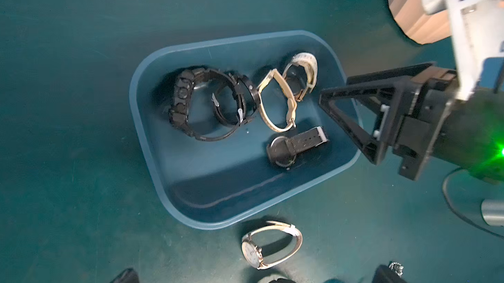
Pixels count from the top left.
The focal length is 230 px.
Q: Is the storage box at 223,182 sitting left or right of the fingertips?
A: left
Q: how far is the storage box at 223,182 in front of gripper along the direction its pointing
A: approximately 15.3 cm
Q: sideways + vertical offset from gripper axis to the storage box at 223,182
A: left by 3.9 cm, down by 7.9 cm
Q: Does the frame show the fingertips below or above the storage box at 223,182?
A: below
